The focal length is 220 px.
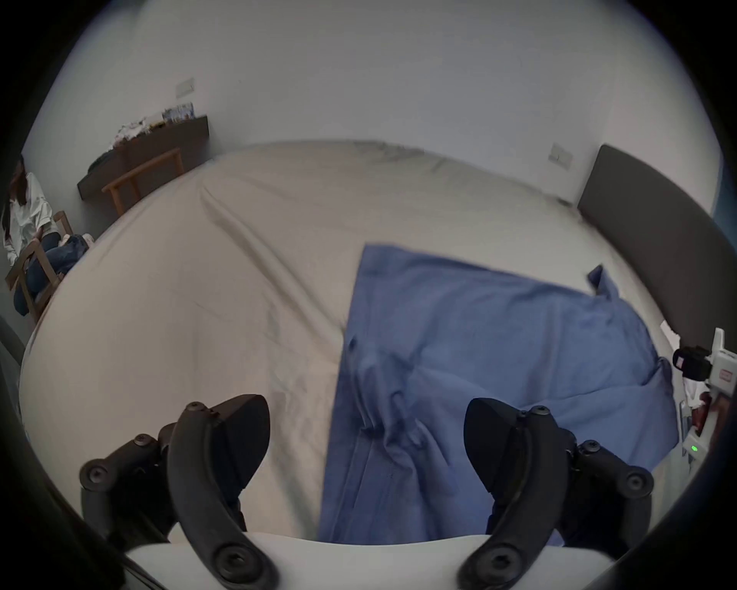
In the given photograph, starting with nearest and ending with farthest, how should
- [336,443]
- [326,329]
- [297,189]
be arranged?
[336,443]
[326,329]
[297,189]

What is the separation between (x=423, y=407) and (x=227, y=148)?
1489mm

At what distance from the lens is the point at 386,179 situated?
0.51 metres

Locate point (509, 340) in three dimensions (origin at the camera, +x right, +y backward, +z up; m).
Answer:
(0.152, -0.203, -0.048)

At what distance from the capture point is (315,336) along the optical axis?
0.19 metres

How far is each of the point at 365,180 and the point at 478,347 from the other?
46.3 cm

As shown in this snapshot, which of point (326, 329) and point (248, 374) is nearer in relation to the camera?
point (248, 374)

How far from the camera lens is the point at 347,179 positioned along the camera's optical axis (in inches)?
19.15

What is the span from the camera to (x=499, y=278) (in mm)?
278

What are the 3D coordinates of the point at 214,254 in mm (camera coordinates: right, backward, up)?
(-215, -253, 58)

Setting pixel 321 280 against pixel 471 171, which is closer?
pixel 321 280

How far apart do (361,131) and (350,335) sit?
106.9 centimetres

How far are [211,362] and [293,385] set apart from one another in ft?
0.27

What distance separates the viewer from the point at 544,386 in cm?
16.5

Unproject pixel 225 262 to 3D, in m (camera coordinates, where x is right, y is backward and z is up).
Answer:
(-0.186, -0.243, 0.044)

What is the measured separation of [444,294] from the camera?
24.2cm

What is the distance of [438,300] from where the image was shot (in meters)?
0.23

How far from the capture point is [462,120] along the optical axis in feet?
2.47

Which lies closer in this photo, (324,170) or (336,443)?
(336,443)

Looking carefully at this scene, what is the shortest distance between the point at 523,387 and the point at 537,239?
16.50 inches

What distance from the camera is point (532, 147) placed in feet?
2.47

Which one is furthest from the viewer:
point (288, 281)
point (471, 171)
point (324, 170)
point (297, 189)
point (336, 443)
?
point (471, 171)

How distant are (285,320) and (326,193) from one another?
1.043 feet
